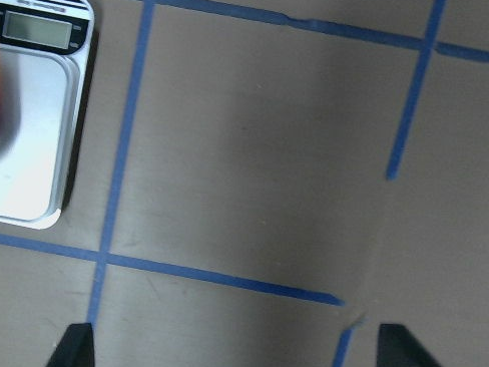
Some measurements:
Let's figure out how wide the display at x=35, y=29 is.
[a] 2.2 centimetres
[b] 4.6 centimetres
[a]

Give me a length estimate for the display at x=35, y=29.
[a] 1.6 centimetres
[b] 3.0 centimetres
[c] 5.6 centimetres
[d] 0.8 centimetres
[c]

